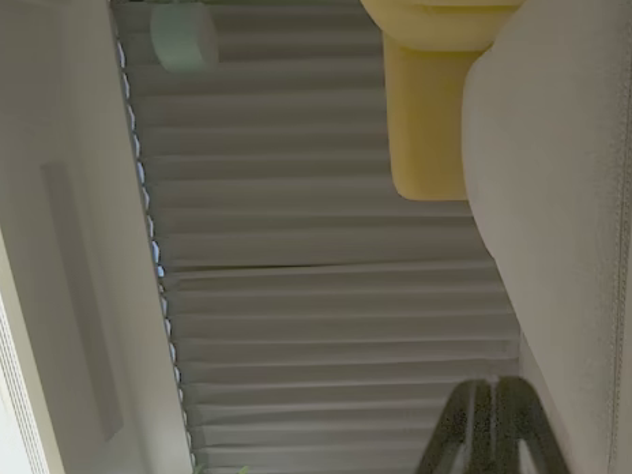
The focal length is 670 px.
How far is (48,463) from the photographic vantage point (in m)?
3.362

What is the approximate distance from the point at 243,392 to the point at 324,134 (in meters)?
1.596

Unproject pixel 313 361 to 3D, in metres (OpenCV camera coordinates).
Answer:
(-0.018, 0.737, 4.049)

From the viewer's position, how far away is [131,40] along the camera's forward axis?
153.93 inches

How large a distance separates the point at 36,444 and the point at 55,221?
3.597ft

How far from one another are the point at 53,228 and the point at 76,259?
0.218 m

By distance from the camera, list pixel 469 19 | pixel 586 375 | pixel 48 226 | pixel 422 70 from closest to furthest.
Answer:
pixel 586 375, pixel 469 19, pixel 422 70, pixel 48 226

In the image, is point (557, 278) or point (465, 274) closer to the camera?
point (557, 278)

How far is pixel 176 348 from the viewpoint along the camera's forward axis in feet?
13.737

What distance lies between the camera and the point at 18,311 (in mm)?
3309

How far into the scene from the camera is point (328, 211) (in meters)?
3.874

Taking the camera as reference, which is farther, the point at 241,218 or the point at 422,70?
the point at 241,218

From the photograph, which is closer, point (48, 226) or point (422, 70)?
point (422, 70)

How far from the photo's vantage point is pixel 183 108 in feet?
12.904

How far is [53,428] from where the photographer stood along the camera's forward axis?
11.480 feet

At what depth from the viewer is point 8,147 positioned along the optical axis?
137.79 inches

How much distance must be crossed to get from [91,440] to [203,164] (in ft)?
5.200

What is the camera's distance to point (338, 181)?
3.838m

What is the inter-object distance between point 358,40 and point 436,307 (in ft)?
4.832

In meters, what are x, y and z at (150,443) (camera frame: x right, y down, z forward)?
(-0.991, 1.256, 4.276)

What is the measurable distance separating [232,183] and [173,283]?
683 millimetres

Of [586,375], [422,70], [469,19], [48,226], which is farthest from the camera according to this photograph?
[48,226]

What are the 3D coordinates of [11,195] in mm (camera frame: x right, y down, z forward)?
(-1325, -161, 3466)
